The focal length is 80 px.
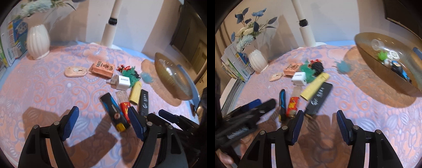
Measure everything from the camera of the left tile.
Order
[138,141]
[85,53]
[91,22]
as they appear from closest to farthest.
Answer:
[138,141]
[85,53]
[91,22]

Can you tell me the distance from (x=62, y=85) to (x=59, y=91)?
17mm

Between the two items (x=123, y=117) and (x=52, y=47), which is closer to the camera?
(x=123, y=117)

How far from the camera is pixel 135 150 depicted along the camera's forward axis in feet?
0.34

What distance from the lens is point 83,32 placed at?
0.32 m

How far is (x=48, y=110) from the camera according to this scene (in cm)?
12.1

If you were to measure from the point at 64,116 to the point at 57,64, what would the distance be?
0.17 m

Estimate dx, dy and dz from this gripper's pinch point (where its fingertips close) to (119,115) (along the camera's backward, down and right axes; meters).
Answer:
(-0.003, 0.017, 0.030)

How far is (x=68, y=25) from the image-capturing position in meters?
0.27

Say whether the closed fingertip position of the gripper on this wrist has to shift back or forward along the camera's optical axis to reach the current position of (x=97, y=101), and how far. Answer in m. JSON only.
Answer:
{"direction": "forward", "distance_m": 0.028}

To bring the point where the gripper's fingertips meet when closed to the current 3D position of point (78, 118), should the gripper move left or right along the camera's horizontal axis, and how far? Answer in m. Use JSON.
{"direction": "left", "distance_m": 0.042}

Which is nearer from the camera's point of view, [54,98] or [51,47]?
[54,98]

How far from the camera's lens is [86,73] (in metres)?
0.19

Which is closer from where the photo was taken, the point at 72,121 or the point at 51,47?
the point at 72,121

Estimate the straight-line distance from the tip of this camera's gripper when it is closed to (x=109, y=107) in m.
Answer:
0.02

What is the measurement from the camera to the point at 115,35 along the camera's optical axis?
0.34m

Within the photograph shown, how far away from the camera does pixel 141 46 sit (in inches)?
15.37

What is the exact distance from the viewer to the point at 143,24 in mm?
278

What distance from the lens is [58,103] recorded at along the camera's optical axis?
0.14m

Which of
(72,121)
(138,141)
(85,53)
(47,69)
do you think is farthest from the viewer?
(85,53)

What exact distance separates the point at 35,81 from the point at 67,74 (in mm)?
93

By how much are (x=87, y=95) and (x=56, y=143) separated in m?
0.12

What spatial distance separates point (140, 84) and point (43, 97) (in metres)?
0.24

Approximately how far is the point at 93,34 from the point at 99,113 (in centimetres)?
36.2

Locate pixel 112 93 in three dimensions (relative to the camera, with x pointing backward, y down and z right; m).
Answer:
(-0.178, 0.016, 0.023)

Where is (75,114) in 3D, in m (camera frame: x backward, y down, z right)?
(-0.098, 0.038, -0.037)

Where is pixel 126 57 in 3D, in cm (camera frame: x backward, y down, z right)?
(-27.4, -10.9, 8.7)
